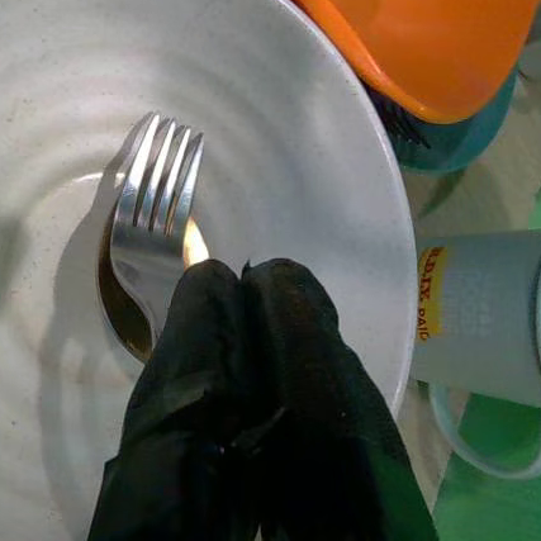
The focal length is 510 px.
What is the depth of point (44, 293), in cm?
14.8
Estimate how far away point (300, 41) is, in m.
0.146
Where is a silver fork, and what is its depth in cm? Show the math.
Location: (155, 205)
Edge pixels: (138, 305), (168, 119)
Apparent size = sqrt((168 - 138)**2 + (305 - 119)**2) = 188 px
Real size ~ 5.8 cm
Depth = focal length * real size / apparent size = 510 * 5.8 / 188 = 15.7 cm
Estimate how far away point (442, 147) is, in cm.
24.4
